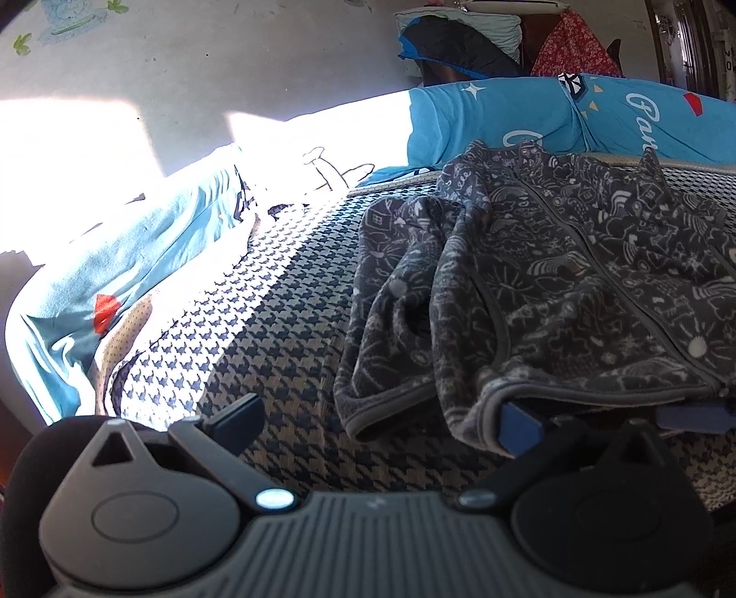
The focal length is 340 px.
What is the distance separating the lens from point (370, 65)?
121.0 centimetres

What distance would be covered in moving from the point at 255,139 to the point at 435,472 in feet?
2.269

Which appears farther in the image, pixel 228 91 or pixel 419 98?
pixel 228 91

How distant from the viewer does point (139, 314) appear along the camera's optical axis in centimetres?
37.6

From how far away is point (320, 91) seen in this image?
3.319ft

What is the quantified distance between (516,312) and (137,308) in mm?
439

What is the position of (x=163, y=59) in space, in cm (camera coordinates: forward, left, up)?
(53.4, 52.0, 63.3)

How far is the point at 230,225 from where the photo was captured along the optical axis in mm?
595

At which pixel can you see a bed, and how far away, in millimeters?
[285, 331], 315 millimeters

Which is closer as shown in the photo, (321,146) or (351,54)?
(321,146)

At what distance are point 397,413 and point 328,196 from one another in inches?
20.29

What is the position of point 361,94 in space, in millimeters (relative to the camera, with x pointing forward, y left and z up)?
(1196, 59, 919)

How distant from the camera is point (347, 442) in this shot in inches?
8.84

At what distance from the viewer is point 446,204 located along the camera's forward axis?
376mm

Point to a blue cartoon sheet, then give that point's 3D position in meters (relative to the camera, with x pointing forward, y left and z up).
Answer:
[520,120], at (0.510, -0.262, 0.359)

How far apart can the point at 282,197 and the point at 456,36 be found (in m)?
1.081

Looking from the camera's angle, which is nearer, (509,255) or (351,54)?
(509,255)

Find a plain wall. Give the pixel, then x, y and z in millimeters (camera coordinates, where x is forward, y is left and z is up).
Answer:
(258, 55), at (763, 355, 788)

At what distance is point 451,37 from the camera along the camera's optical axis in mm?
1008

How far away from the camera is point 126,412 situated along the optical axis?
10.93 inches
